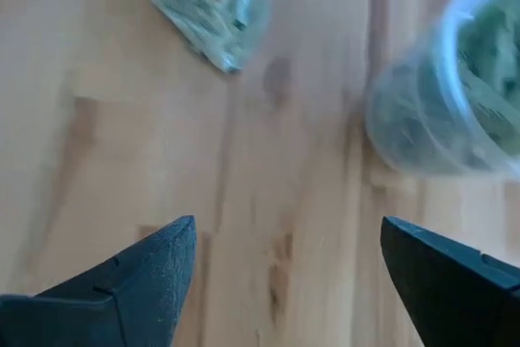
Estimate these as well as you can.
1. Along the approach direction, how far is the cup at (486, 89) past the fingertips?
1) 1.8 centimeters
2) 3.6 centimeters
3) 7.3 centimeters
3
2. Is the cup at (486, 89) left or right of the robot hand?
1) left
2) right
2
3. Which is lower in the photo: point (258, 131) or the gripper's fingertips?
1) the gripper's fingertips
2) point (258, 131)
1
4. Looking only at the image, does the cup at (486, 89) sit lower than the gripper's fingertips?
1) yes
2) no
2
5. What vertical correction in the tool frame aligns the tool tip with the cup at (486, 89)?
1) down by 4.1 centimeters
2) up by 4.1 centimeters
2
